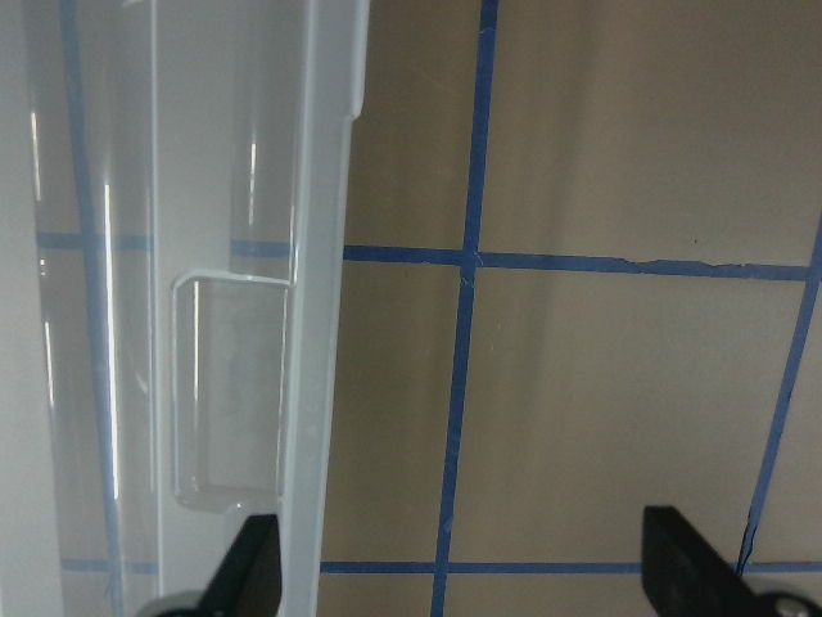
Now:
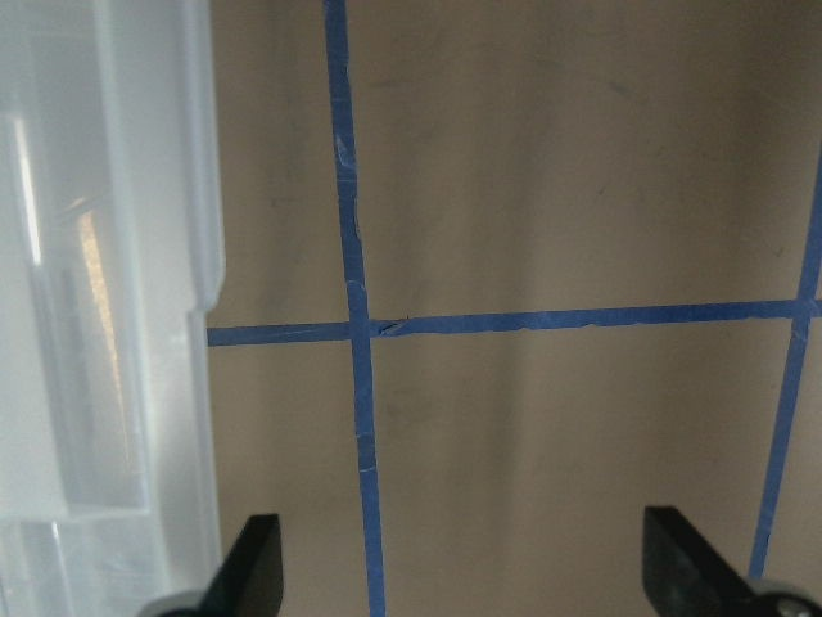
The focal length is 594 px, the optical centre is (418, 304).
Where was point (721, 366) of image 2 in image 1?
[403, 303]
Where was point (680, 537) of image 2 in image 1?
on the gripper
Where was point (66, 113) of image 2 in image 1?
out of view
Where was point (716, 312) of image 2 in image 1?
[395, 255]
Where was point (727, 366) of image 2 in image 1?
[408, 304]
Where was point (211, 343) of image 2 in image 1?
out of view
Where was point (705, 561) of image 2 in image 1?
on the gripper
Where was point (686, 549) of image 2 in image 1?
on the gripper
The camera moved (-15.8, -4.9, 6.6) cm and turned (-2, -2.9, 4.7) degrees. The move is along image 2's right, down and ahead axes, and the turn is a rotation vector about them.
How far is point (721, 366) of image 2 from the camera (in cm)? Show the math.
Match in image 1: (403, 303)
Lens distortion: small
Corrected for the turn = (403, 303) rotated by (2, 2.9, -4.7) degrees = (432, 282)
Disparity in x = 432 - 721 = -289 px
Pixels from centre = 432 - 418 = 14 px
Depth = (focal length * move right - pixels from centre * move ahead) / disparity = (594 * (-15.8) - 14 * 6.6) / (-289) = (-9385.2 - 92.4) / (-289) = -9477.6 / (-289) = 32.8 cm
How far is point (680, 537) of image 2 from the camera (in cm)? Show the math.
Match in image 1: it moves with the camera, so can't triangulate
Depth by eye ~ 12.8 cm
